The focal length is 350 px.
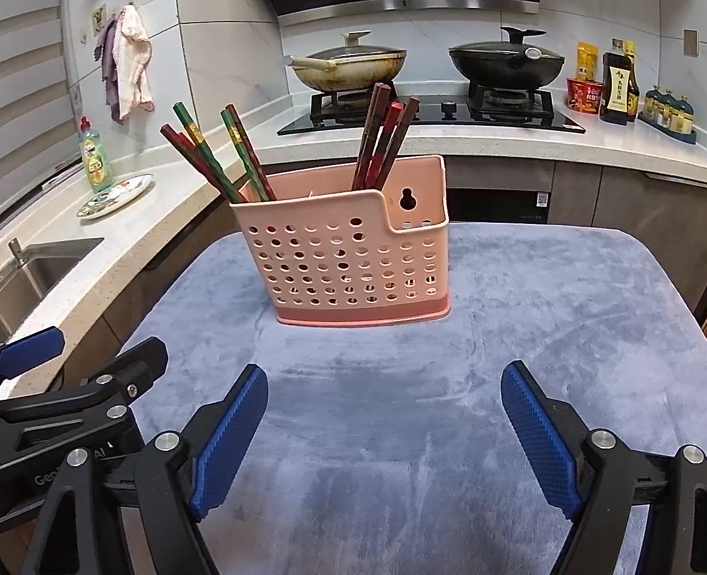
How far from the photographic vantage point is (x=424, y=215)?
1.045 feet

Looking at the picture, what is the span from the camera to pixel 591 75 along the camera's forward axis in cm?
83.4

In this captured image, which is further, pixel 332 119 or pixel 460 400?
pixel 332 119

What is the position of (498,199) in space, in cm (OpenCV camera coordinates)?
(31.5, -19.2, 70.8)

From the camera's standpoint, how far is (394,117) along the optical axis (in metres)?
0.205

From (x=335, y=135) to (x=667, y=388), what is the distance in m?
0.754

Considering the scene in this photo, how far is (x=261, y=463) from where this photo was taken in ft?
0.808

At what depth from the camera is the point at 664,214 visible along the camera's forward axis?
1.950 feet

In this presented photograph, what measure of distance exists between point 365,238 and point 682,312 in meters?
0.368

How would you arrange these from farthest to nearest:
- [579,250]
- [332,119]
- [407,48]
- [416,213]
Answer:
[407,48] → [332,119] → [579,250] → [416,213]

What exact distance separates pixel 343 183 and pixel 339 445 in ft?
0.753

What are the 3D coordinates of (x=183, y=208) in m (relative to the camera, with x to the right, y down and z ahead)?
(-0.296, -0.132, 0.548)

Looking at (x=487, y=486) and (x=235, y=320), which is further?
(x=235, y=320)

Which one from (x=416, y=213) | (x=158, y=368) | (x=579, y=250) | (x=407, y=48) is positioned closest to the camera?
(x=158, y=368)

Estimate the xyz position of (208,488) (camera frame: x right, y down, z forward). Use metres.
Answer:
(-0.036, 0.049, 0.070)

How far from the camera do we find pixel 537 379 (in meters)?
0.259

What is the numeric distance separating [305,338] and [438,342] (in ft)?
0.429

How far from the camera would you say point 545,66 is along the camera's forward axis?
2.066ft

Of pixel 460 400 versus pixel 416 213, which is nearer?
pixel 460 400

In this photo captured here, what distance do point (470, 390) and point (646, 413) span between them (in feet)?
0.523

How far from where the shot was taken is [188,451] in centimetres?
7.7

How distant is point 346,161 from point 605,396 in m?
0.653

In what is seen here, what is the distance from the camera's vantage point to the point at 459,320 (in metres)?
0.334
